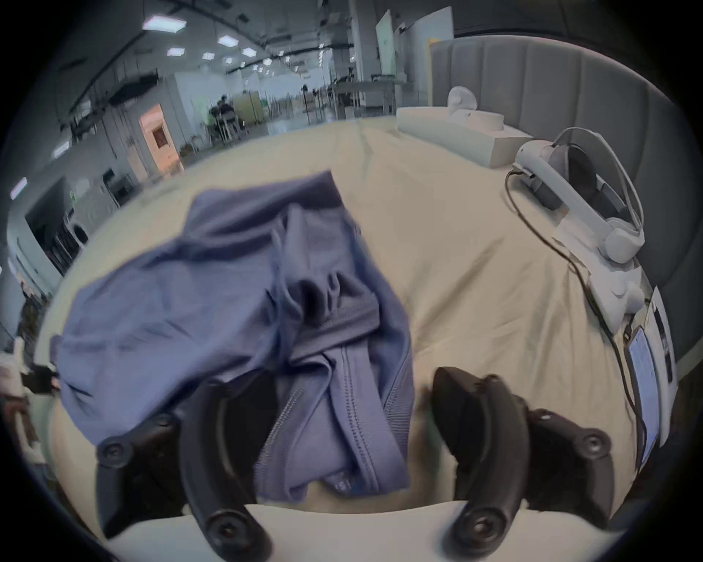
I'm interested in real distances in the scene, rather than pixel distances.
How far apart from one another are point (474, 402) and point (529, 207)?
10.96 inches

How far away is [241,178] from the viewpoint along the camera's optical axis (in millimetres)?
325

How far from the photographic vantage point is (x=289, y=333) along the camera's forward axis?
10.9 centimetres

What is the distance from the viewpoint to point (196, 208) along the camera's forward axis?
0.187 meters

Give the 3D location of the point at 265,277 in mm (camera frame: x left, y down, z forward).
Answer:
(67, -3, 154)

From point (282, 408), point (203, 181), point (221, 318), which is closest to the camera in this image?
point (282, 408)

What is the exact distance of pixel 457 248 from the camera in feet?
0.535

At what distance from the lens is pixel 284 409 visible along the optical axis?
0.317ft

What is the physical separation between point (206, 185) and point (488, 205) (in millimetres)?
508

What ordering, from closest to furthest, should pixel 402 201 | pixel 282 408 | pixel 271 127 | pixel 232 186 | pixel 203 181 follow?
1. pixel 282 408
2. pixel 402 201
3. pixel 232 186
4. pixel 203 181
5. pixel 271 127

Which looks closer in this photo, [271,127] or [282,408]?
[282,408]

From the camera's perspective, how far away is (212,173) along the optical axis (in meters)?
0.399

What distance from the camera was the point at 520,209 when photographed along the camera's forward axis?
19.9 centimetres

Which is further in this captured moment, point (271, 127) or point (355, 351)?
point (271, 127)

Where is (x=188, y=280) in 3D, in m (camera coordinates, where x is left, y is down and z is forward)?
(0.157, -0.001, 0.162)

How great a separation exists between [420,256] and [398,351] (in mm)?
83

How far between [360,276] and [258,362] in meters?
0.087

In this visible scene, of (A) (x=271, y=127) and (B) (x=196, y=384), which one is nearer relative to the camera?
(B) (x=196, y=384)

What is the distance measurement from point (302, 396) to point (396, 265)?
11.2 cm

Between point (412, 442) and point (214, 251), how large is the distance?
0.215 metres

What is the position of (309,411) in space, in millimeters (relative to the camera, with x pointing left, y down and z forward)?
(22, 68, 94)

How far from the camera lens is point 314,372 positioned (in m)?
0.110

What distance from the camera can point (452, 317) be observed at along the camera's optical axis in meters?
0.125
